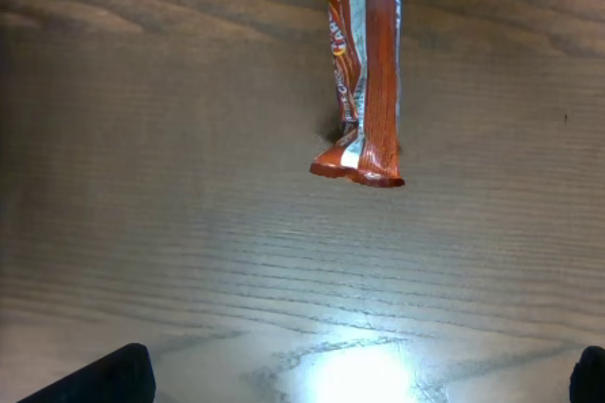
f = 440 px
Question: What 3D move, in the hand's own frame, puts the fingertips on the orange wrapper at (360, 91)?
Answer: 0.1 cm right, 2.9 cm up and 16.1 cm forward

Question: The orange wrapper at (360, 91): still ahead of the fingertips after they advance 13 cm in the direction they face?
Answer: yes

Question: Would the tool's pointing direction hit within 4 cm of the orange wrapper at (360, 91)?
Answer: yes

